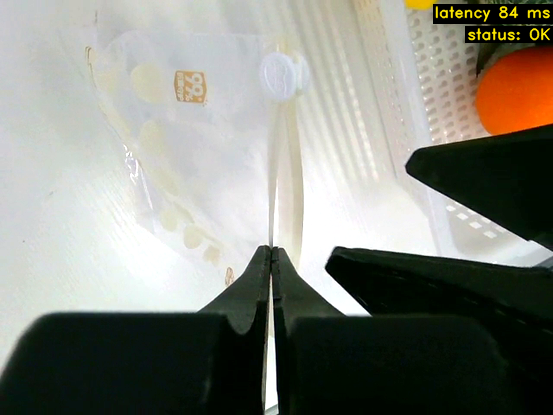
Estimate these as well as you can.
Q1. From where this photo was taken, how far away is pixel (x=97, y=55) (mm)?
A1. 234 mm

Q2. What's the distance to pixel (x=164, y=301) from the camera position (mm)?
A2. 301 mm

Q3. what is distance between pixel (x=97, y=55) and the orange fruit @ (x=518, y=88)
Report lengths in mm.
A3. 313 mm

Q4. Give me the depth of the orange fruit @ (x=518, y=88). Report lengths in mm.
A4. 256 mm

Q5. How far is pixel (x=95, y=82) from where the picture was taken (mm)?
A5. 238 mm

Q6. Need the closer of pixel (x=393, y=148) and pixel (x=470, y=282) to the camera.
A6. pixel (x=470, y=282)

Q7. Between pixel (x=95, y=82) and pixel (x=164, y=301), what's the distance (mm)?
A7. 186 mm

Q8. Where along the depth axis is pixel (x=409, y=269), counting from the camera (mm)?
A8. 98 mm

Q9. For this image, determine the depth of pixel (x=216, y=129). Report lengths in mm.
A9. 266 mm

